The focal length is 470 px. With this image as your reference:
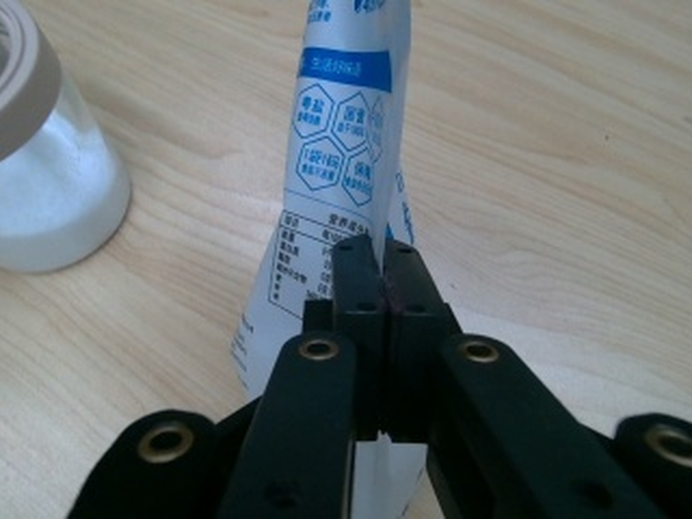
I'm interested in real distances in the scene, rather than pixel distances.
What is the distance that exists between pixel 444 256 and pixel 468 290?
2.0cm

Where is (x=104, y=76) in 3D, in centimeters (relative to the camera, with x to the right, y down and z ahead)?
(-14.0, -10.6, 26.6)

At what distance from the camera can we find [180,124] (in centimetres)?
25.5

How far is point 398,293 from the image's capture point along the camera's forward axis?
8.8 centimetres

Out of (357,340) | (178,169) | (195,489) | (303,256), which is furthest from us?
(178,169)

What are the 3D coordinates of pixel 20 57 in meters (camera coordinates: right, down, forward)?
(-0.108, -0.067, 0.151)

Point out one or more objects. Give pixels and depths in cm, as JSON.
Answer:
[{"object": "bag", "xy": [351, 152], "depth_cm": 11.7}]

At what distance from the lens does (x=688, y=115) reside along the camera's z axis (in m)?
0.276

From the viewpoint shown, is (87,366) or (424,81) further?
(424,81)

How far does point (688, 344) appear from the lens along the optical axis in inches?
8.62

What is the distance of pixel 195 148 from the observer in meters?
0.249

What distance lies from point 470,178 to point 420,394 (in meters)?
0.189

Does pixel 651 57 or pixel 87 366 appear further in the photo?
pixel 651 57

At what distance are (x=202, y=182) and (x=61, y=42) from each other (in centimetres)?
13.8

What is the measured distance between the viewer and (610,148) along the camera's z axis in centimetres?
26.4

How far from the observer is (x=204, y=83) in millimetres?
268

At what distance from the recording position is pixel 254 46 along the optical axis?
0.923 feet

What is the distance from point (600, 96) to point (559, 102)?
0.026 meters
